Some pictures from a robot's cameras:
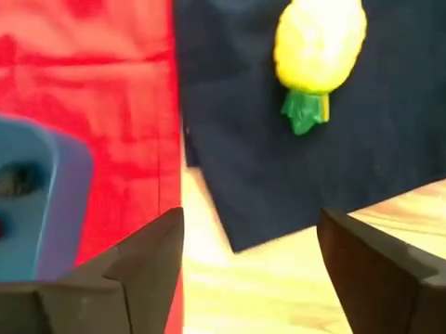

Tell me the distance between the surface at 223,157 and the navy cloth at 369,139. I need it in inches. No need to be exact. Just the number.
4
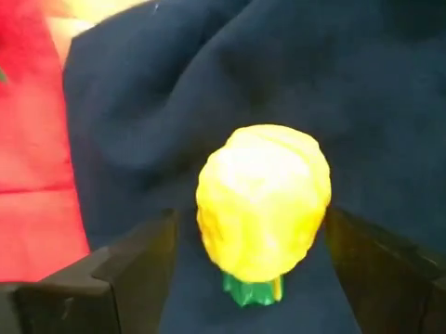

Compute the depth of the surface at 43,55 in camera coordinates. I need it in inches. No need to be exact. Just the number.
5
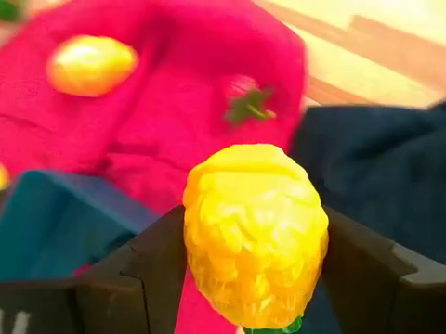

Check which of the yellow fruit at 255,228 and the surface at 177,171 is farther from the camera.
surface at 177,171
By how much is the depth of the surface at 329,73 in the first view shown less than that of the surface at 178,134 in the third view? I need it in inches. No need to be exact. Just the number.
3
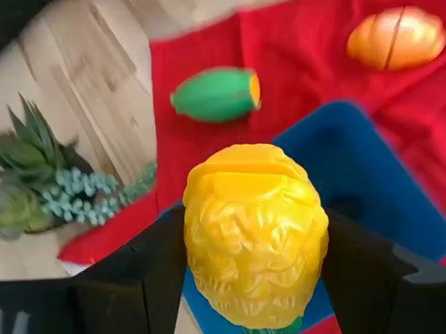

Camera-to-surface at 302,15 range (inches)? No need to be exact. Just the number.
12
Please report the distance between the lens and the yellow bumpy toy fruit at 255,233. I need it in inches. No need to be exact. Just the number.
3
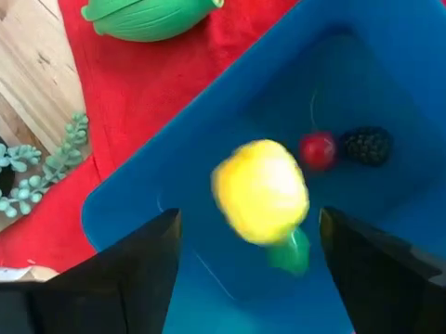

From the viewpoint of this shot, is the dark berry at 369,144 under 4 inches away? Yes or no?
no
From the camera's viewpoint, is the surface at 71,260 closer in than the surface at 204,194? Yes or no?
no
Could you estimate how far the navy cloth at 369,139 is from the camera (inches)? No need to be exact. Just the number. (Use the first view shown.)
8
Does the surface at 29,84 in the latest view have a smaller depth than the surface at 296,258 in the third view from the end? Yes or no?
no
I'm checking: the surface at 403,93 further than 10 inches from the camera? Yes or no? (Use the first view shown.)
no
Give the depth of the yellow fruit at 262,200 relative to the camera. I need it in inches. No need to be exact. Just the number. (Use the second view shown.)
4
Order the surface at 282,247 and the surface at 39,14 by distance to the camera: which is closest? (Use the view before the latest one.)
surface at 282,247
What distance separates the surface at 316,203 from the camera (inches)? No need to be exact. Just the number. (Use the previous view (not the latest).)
4
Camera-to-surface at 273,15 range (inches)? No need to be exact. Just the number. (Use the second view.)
5
